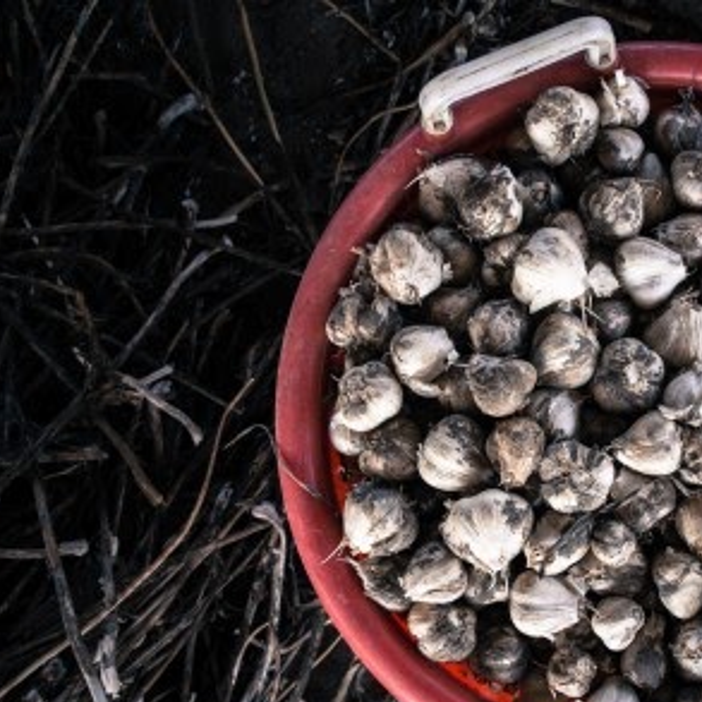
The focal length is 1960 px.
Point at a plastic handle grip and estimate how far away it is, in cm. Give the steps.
Pixel: (513, 68)
Edge pixels: (420, 106), (609, 27)
Size in pixels = sqrt((609 - 420)**2 + (106 - 27)**2) = 205 px
Real size ~ 11.9 cm
Distance = focal length * real size / size in pixels = 1960 * 11.9 / 205 = 113.8 cm
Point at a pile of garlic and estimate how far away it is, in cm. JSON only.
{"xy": [648, 418], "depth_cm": 112.0}
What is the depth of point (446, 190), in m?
1.18
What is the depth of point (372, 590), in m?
1.17
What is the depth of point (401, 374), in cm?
114.8
